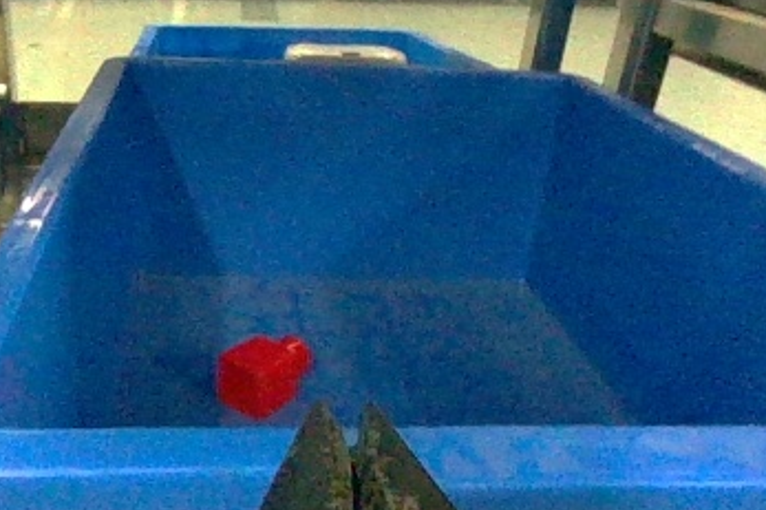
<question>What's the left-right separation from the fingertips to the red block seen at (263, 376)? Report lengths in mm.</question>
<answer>Left by 13 mm</answer>
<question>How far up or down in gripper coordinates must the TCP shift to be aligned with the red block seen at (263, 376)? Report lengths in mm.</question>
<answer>Down by 259 mm</answer>
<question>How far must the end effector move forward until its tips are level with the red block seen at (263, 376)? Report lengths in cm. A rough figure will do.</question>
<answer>32 cm</answer>
